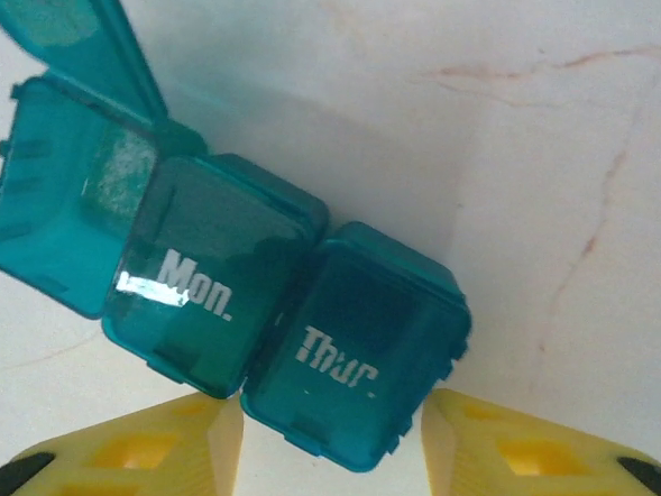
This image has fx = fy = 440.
[request] Distance of the spot at (523, 334) from the lens?
[reply] 9.2 centimeters
[request] camera to the spot at (134, 442) distance pls
[reply] 7.1 centimeters
[request] I need to know: is the spot at (0, 193) nearer the camera than the spot at (25, 301) is? Yes or no?
[reply] yes
[request] Estimate depth: the spot at (290, 431).
[reply] 8.4 centimeters
[request] From the camera, how far is the spot at (190, 177)?
[reply] 7.2 centimeters
[request] How far would I have to move to get from the spot at (523, 334) to the spot at (290, 431) in a straight line?
[reply] 5.1 centimeters
[request] Depth of the spot at (418, 90) from the viewer?
[reply] 8.2 centimeters
